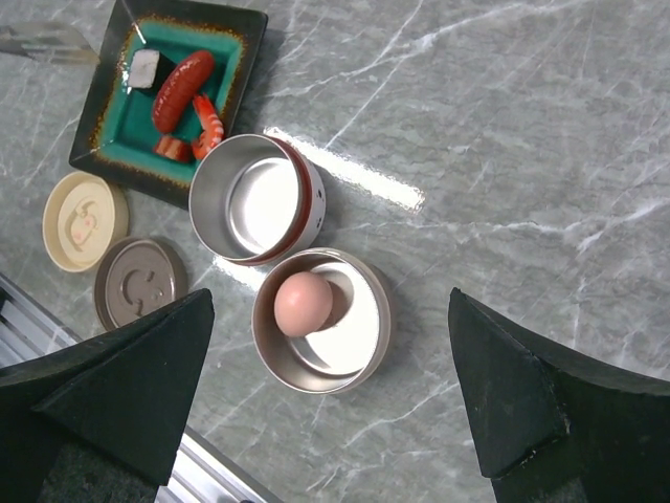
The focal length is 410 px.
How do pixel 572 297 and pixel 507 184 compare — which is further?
pixel 507 184

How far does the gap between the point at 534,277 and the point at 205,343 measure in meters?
0.265

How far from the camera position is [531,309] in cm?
31.8

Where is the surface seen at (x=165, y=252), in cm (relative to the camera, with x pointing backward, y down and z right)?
(-42.2, 0.3, -18.2)

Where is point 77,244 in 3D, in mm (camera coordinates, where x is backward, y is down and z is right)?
(-486, -5, -316)

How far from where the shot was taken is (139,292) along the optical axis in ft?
1.466

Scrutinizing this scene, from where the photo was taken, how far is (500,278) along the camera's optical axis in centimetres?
32.8

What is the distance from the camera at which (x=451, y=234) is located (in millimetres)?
343

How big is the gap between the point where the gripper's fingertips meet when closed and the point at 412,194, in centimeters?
22.7

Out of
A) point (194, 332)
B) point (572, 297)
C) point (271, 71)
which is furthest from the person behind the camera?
point (271, 71)

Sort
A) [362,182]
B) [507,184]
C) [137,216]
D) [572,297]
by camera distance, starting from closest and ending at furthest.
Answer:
[572,297], [507,184], [362,182], [137,216]

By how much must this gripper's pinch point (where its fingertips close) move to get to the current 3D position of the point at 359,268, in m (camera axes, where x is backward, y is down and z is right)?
(-0.167, -0.003, 0.018)

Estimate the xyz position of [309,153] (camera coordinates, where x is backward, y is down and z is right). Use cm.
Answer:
(-39.4, -9.1, -3.2)

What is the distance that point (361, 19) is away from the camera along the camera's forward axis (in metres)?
0.385

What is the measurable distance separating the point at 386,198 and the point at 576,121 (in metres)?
0.160

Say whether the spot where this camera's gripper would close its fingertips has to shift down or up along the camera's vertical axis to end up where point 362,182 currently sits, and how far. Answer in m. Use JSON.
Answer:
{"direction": "up", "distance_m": 0.078}

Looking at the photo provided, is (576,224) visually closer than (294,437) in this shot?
Yes

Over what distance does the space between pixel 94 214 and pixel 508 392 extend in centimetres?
51.3

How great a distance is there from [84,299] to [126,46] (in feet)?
0.970

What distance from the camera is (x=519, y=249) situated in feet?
1.063

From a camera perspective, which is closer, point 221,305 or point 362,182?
point 362,182

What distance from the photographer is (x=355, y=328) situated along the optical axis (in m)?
0.356

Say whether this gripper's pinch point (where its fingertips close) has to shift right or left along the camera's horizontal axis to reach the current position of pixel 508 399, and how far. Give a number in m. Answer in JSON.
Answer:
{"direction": "right", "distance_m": 0.043}

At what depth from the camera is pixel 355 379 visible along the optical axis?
12.11 inches

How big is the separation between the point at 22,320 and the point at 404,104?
53.2 centimetres

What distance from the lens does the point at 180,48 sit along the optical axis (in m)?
0.442

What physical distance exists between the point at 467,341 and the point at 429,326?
224 mm
